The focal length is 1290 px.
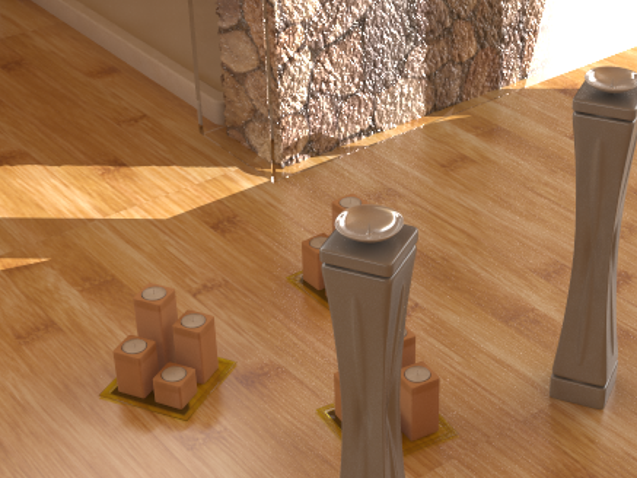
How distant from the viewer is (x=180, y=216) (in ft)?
7.31

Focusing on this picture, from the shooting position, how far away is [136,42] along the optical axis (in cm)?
274

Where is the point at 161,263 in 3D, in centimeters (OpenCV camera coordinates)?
(-25, 4, 211)

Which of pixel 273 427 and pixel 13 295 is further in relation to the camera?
pixel 13 295

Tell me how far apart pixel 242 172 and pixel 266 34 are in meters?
0.29

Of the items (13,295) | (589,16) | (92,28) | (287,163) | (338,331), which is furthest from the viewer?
(92,28)

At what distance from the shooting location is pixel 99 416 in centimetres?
179

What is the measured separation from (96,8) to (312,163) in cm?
91

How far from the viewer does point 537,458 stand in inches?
66.2

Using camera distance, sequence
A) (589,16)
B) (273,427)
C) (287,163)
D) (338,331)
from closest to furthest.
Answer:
(338,331)
(273,427)
(287,163)
(589,16)

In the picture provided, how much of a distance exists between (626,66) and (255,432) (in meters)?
1.36

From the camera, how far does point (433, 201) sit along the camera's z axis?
2.25 meters

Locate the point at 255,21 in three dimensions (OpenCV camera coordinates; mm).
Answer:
(-105, -367, 2178)

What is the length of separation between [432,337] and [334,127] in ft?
1.89

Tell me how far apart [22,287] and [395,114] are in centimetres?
78

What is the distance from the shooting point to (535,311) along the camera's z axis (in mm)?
1960

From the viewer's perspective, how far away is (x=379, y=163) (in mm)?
2368

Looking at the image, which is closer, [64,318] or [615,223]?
[615,223]

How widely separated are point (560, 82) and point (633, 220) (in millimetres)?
553

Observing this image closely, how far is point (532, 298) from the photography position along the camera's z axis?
1.99 m

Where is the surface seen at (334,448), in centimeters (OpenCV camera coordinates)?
(2, 28, 171)

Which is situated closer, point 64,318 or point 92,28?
point 64,318

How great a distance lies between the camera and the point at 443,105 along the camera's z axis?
2.50 meters
